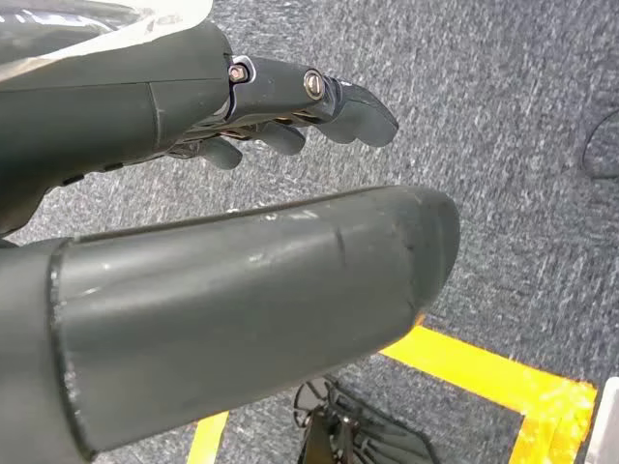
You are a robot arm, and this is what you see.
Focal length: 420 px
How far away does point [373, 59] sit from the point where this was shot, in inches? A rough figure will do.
~29 in
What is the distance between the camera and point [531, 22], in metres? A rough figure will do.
~0.63 m
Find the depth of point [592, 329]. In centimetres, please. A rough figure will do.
~54 cm
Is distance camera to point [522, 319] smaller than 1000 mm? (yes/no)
yes
